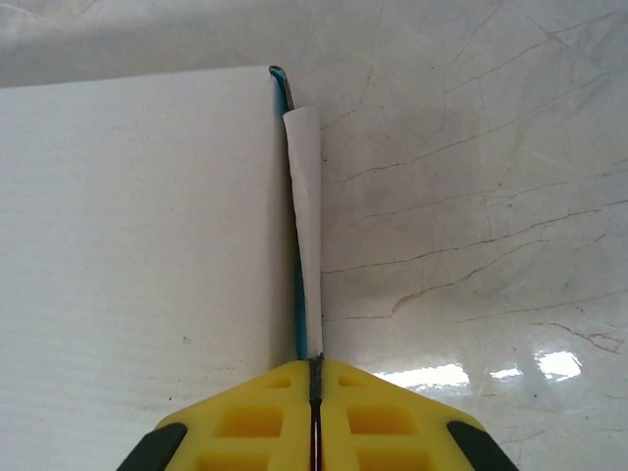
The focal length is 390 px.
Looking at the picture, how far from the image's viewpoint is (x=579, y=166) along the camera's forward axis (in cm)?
9.4

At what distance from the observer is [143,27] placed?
0.116 metres

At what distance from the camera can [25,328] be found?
12.9 centimetres

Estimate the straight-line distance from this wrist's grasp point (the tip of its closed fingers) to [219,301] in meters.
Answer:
0.036

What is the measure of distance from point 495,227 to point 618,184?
0.096ft

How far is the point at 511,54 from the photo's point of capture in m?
0.093

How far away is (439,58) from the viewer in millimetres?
97

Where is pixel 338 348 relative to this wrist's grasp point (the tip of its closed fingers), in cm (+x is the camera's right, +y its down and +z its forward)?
(0.7, 0.0, 2.8)

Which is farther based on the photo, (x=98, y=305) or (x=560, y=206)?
(x=98, y=305)

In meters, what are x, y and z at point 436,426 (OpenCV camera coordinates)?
(0.020, 0.030, 0.061)

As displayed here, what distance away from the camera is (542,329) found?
0.341ft

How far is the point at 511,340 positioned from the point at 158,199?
10.7 cm

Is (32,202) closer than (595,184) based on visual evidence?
No

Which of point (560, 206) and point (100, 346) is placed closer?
point (560, 206)

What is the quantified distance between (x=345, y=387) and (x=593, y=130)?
0.275 ft

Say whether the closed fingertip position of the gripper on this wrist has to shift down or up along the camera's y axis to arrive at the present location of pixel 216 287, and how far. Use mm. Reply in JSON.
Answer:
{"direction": "up", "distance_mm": 21}

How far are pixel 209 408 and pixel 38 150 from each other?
10.0cm

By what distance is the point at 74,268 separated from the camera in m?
0.119

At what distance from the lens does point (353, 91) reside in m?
0.104

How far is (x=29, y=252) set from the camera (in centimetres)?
12.2

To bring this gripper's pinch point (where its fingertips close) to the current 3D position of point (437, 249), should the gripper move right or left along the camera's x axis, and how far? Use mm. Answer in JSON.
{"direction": "right", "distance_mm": 34}

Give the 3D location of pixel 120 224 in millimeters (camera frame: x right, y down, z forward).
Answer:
(-56, -4, 113)

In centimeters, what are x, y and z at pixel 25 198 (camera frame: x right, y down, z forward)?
(-9.0, -1.2, 12.0)

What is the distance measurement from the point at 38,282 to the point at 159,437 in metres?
0.093

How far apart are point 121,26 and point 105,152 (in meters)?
0.041
